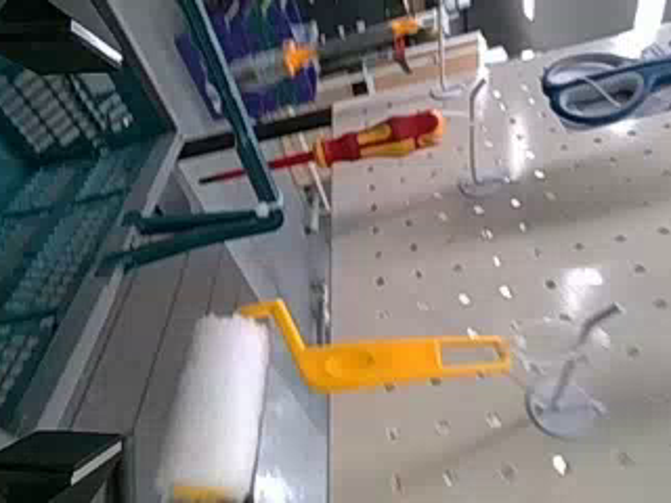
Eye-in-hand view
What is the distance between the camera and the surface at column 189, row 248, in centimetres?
29.7 centimetres.
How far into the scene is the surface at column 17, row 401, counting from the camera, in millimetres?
230 millimetres.
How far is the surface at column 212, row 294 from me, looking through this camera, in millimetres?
745 millimetres.
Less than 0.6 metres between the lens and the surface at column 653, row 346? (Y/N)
Y.
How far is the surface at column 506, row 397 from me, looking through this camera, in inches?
10.2 inches.
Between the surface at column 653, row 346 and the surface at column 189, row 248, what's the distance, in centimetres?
28.8 centimetres.
